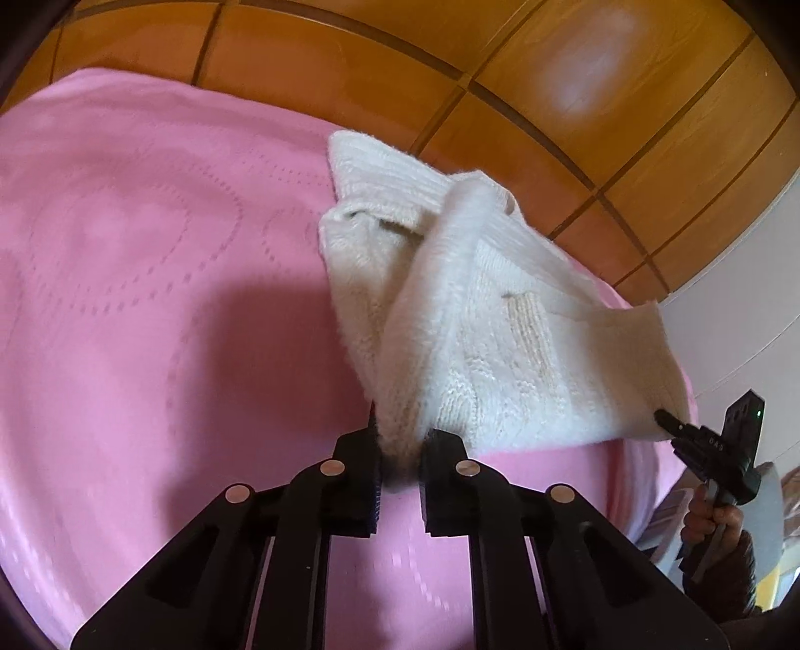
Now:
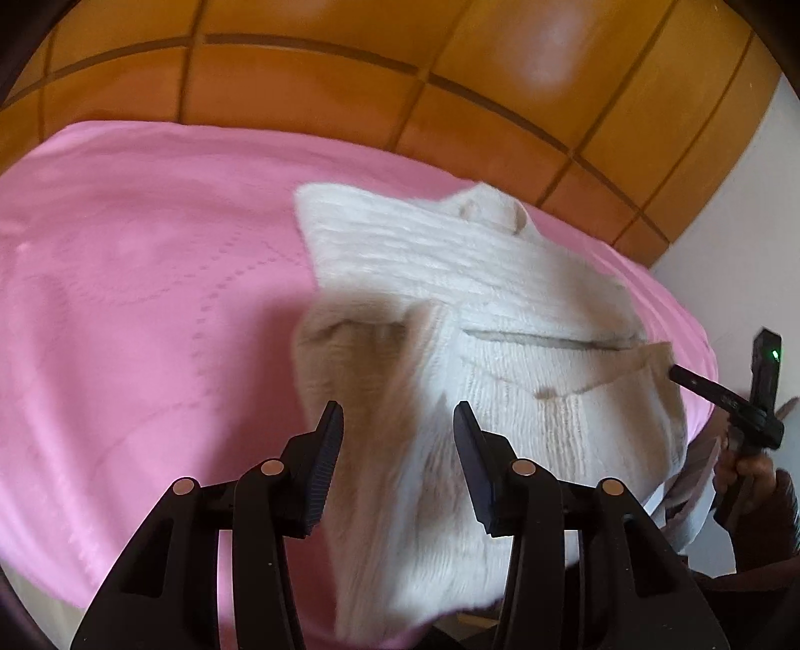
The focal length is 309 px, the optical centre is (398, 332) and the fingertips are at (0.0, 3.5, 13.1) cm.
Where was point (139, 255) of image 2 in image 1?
[113, 239]
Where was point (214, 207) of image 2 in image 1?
[211, 191]
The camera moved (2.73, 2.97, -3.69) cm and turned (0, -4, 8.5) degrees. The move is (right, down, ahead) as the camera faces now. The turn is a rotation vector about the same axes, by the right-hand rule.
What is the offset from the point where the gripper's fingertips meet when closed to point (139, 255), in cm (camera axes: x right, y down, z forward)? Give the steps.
Same point in image 1: (113, 239)
Lens distortion: too large to triangulate
Depth by eye ≈ 16.7 cm
Right of the camera ≈ -19.8 cm
Down from the camera ≈ -5.9 cm
From the fingertips = (right, down, depth) - fingertips = (-19.8, -5.9, 16.7) - (0.0, 3.5, 13.1) = (-19.8, -9.4, 3.6) cm
Is that point where the fingertips would close? no
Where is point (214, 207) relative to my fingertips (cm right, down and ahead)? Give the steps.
Same point in image 1: (211, 191)
Lens distortion: too large to triangulate
Depth by eye ≈ 23.3 cm
Right of the camera ≈ -17.2 cm
Down from the camera ≈ -11.7 cm
From the fingertips = (right, down, depth) - fingertips = (-17.2, -11.7, 23.3) - (0.0, 3.5, 13.1) = (-17.2, -15.2, 10.2) cm
Is that point where the fingertips would close? no
